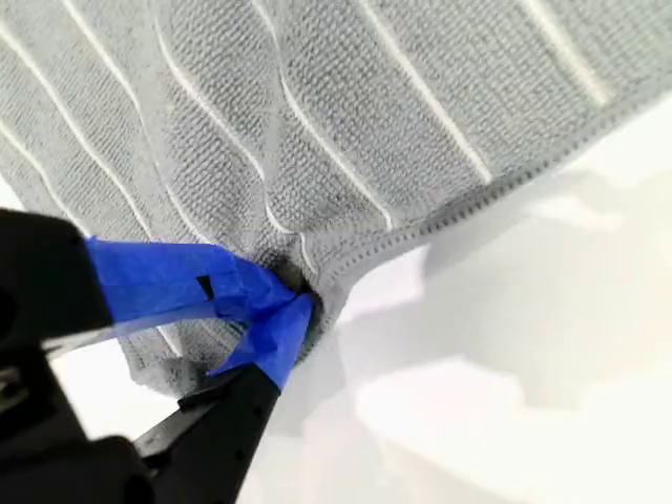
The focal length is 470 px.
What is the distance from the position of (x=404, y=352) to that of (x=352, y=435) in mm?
40

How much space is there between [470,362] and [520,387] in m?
0.01

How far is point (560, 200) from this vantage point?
112mm

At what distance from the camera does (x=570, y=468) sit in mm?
134

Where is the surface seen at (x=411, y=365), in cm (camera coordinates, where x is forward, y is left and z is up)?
(14.1, -2.1, -3.4)

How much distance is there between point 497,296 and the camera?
124 mm

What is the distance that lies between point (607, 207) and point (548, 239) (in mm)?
14

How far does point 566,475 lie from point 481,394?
0.107 ft

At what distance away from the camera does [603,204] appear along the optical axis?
108mm

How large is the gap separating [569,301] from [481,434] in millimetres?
50

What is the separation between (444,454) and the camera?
14.8 cm

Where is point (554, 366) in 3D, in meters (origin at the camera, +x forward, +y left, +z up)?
(0.126, -0.057, -0.031)

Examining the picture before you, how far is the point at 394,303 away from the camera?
13.7 cm

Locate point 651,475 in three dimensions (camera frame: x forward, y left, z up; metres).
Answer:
(0.125, -0.082, -0.059)

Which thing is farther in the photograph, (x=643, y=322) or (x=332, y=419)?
(x=332, y=419)

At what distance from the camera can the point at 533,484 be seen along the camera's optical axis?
14.0cm

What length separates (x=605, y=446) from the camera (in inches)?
5.04

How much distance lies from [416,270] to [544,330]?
0.04m

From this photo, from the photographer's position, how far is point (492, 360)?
0.431 ft
